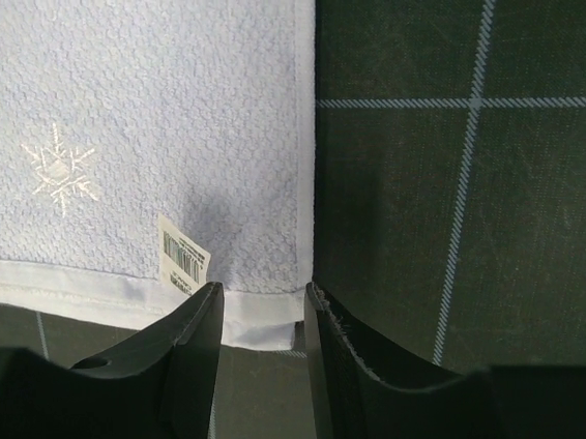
Q: Please say whether the white terry-cloth towel at [96, 118] lies to the right of the robot's hand.
A: No
Q: Please say whether the barcode tag at [183, 259] lies to the right of the robot's hand.
A: No
Q: Given the gripper's current pointing direction, how far ahead of the fingertips is the white terry-cloth towel at [96, 118]?
A: About 77 mm
Q: In the direction the gripper is pointing, how far off is the barcode tag at [183, 259]?
A: About 20 mm
